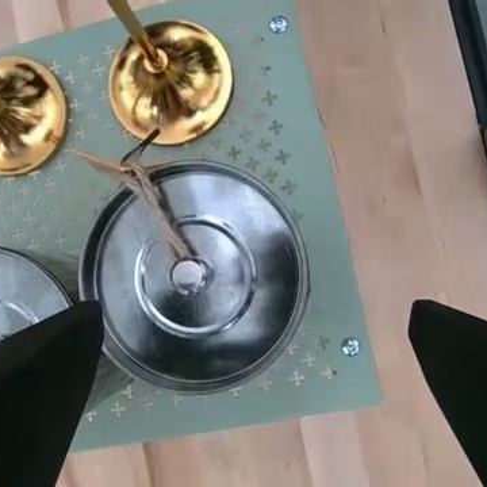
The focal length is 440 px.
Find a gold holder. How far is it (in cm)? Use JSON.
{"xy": [171, 72], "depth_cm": 22.7}
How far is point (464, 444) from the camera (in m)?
0.089
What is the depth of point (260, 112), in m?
0.230
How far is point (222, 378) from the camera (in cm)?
18.1
